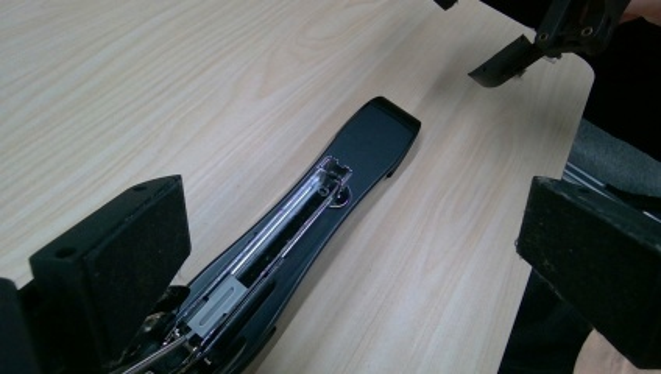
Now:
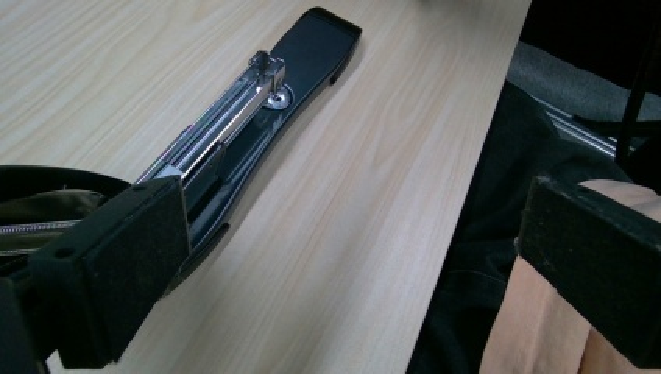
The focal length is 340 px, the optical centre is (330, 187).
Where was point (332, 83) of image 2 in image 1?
[388, 177]
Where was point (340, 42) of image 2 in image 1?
[399, 136]
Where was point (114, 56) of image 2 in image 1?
[180, 130]
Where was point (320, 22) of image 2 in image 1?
[381, 113]
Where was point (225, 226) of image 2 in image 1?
[273, 330]
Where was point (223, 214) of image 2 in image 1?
[274, 320]
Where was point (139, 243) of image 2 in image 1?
on the gripper
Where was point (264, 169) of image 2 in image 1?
[314, 266]
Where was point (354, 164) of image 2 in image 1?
[404, 268]
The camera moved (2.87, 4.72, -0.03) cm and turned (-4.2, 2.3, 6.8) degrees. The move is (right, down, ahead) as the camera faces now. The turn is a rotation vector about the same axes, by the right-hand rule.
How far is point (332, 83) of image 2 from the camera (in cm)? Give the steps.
In image 1: (388, 177)
Lens distortion: small
Corrected for the turn = (388, 177) rotated by (4.2, -2.3, -6.8) degrees = (371, 146)
Parallax in y = 146 − 83 = 63 px
Pixels from centre = 146 − 187 = -41 px
Depth = (focal length × move down − pixels from centre × move ahead) ÷ parallax = (340 × 4.72 − (-41) × (-0.03)) ÷ 63 = (1604.8 − 1.23) ÷ 63 = 1603.57 ÷ 63 = 25.5 cm
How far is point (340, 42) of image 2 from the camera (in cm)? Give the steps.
In image 1: (399, 136)
Lens distortion: small
Corrected for the turn = (399, 136) rotated by (4.2, -2.3, -6.8) degrees = (378, 104)
Parallax in y = 104 − 42 = 62 px
Pixels from centre = 104 − 187 = -83 px
Depth = (focal length × move down − pixels from centre × move ahead) ÷ parallax = (340 × 4.72 − (-83) × (-0.03)) ÷ 62 = (1604.8 − 2.49) ÷ 62 = 1602.31 ÷ 62 = 25.8 cm
